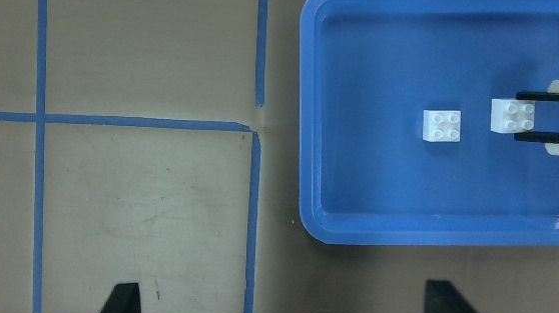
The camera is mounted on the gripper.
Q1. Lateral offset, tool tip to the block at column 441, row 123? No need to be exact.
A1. 182 mm right.

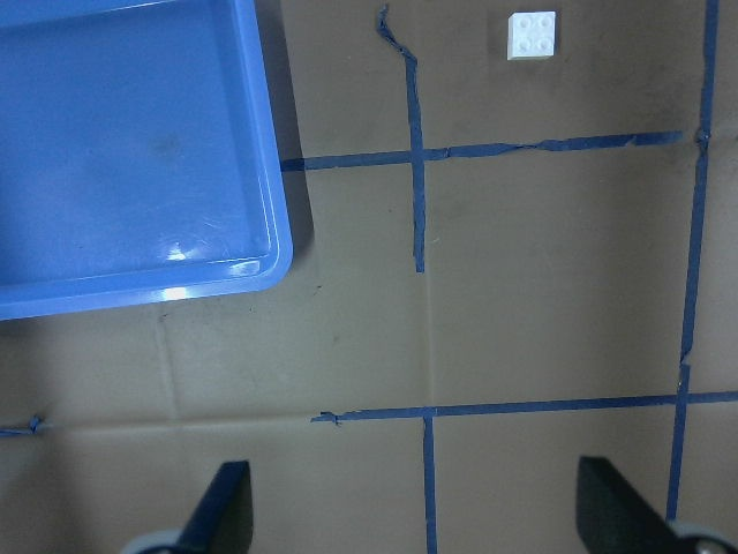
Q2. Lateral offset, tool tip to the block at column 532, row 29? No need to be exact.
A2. 109 mm right.

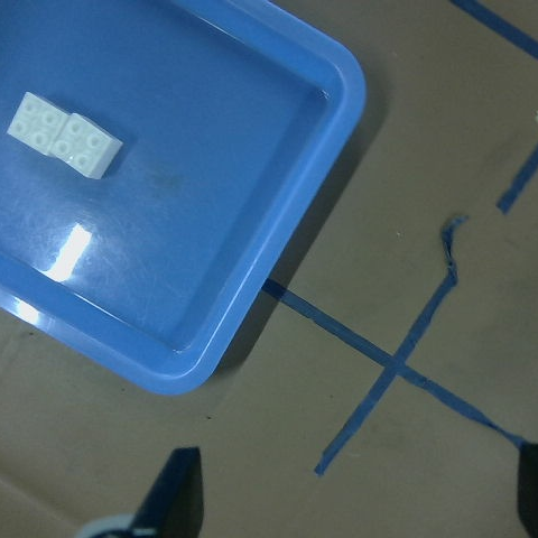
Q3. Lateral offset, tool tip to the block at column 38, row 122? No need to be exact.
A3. 202 mm left.

